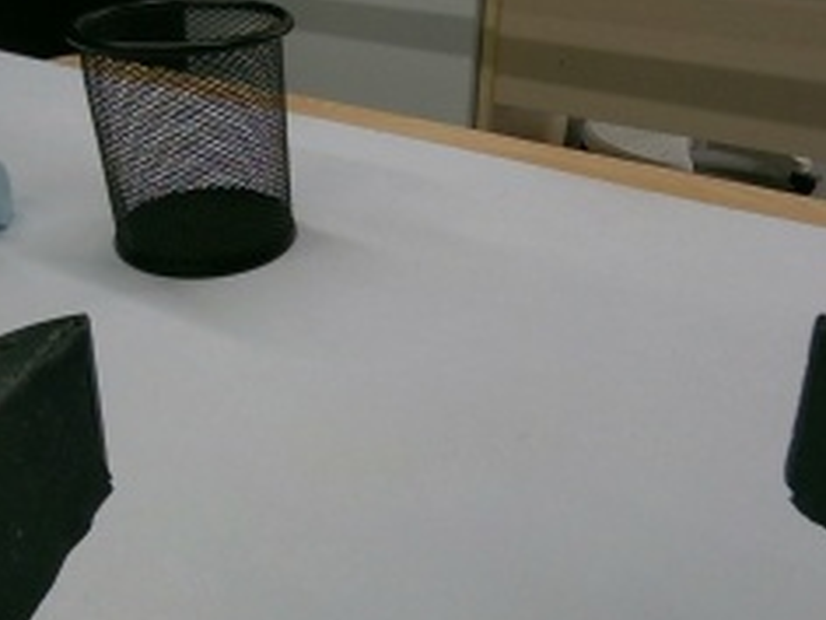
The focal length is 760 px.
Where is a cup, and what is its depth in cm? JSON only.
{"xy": [183, 57], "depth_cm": 27.5}
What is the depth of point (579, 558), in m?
0.198
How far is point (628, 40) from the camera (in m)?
1.376
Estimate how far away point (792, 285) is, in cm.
32.2
